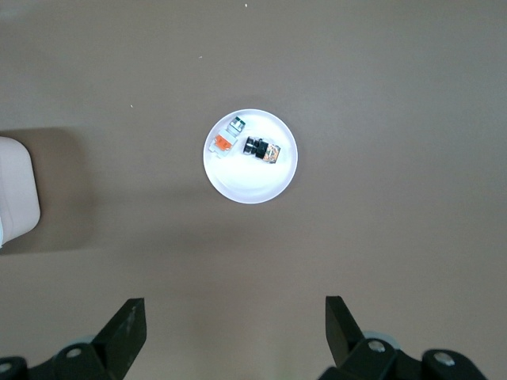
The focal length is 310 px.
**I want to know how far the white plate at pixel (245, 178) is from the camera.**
Its depth is about 0.621 meters.

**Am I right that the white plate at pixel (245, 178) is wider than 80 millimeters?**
yes

